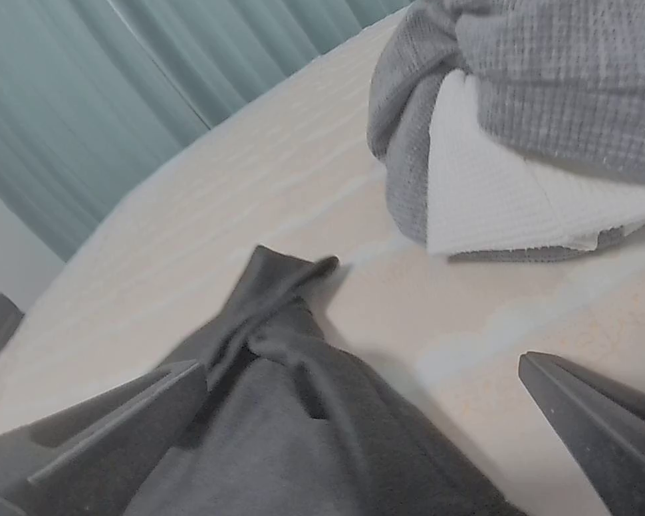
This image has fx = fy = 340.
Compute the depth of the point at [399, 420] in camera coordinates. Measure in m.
0.102 metres
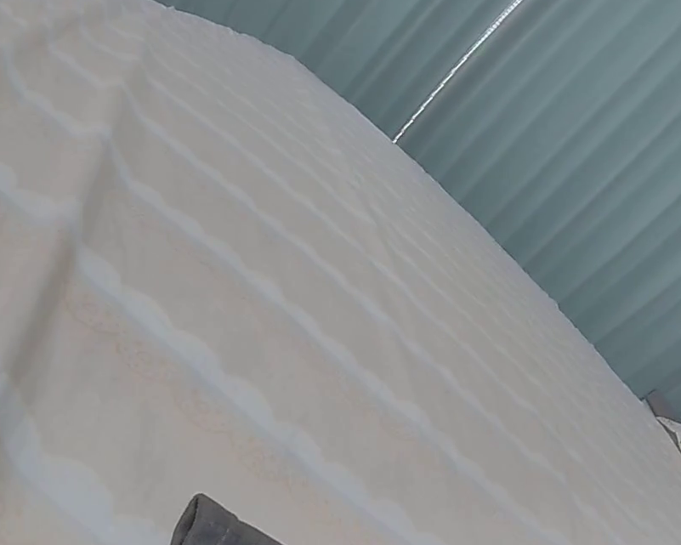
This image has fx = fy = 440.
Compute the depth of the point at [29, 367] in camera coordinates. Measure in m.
0.121 metres
